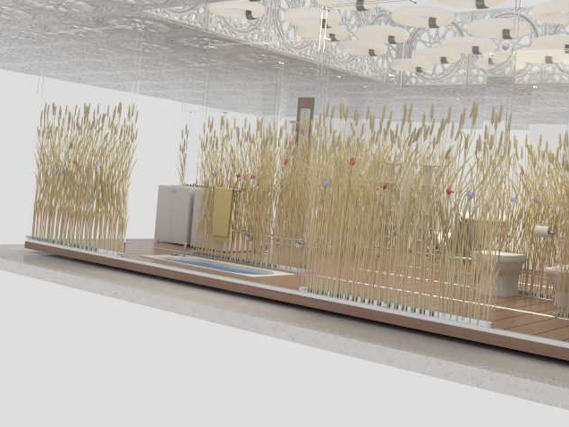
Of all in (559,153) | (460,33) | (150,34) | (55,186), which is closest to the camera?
(460,33)

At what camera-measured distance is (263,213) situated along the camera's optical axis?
914cm

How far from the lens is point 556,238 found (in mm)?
8387

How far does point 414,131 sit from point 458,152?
1.41ft

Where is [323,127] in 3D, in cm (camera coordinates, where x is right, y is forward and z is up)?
(35, 714, 77)

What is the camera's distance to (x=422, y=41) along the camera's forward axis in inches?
258

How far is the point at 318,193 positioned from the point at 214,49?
10.9 ft

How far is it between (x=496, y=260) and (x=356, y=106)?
5.81 ft

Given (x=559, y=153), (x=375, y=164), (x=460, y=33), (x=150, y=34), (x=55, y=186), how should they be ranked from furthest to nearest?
(x=150, y=34) → (x=55, y=186) → (x=559, y=153) → (x=375, y=164) → (x=460, y=33)

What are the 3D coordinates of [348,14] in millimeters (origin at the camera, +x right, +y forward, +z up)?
(566, 6998, 1760)

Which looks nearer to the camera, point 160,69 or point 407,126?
point 407,126

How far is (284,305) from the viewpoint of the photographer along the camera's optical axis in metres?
7.45

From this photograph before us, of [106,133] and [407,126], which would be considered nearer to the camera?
[407,126]

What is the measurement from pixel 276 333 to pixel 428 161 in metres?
1.88

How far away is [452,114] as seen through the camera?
639cm

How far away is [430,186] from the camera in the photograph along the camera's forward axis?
6492 millimetres

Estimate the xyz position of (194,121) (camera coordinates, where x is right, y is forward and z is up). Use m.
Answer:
(-1.32, 11.54, 1.35)

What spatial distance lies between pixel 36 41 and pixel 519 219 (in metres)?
7.46

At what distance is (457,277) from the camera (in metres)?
6.34

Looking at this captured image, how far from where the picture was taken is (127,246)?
10052 millimetres

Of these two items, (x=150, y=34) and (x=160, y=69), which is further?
(x=160, y=69)

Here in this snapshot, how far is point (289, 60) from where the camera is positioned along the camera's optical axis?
8958mm

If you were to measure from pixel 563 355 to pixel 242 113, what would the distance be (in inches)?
190
